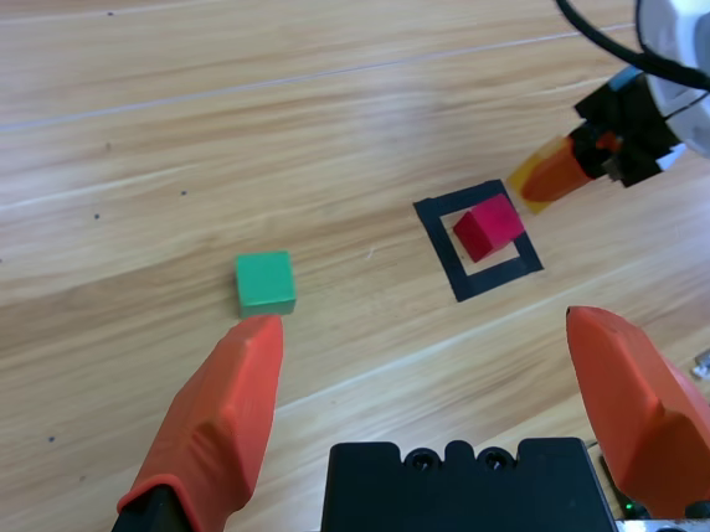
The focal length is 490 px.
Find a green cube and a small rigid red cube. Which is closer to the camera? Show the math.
Green cube: pixel (266, 285), depth ≈ 35.8 cm
Small rigid red cube: pixel (492, 223), depth ≈ 42.6 cm
Comparison: 35.8 < 42.6
Closer to the camera: green cube
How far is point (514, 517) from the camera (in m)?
0.069
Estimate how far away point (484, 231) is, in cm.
42.3
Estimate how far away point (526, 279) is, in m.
0.470
